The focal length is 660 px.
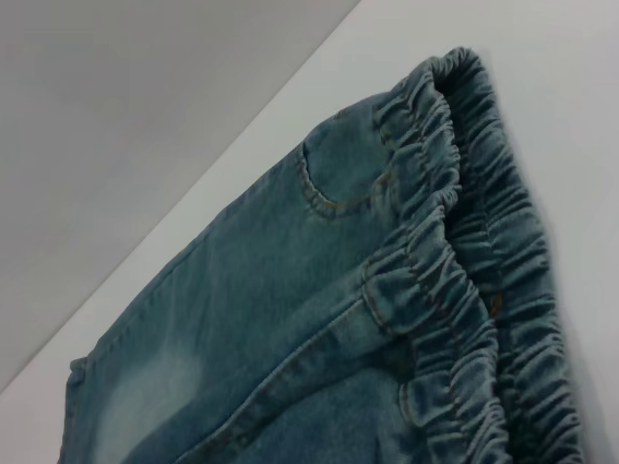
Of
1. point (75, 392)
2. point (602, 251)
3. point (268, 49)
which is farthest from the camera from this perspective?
point (75, 392)

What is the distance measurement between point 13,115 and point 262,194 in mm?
204

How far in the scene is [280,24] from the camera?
0.440m

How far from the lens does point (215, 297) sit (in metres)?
0.437

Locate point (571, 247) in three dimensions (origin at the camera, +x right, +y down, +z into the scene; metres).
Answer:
(0.092, 0.005, 0.234)

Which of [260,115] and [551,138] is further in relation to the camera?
[260,115]

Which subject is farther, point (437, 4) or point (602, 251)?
point (437, 4)

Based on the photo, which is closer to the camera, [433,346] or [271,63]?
[433,346]

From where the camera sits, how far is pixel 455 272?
0.238m

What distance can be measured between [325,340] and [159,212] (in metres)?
0.351

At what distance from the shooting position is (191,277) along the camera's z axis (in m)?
0.479

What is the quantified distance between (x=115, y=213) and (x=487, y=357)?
438 mm

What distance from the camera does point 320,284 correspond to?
33.7 cm

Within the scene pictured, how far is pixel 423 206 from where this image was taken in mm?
251

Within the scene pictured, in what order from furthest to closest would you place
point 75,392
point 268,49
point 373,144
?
point 75,392
point 268,49
point 373,144

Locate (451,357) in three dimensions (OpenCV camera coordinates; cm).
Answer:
(5.1, 4.5, 23.6)

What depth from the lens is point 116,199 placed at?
0.573 m

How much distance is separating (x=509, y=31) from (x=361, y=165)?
9.1cm

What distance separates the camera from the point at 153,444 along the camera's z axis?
379mm

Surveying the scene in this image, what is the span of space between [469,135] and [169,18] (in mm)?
235

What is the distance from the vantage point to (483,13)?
32.0cm

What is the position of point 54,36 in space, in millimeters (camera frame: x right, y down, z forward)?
(-165, -126, 433)

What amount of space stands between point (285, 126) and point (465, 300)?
0.250 m
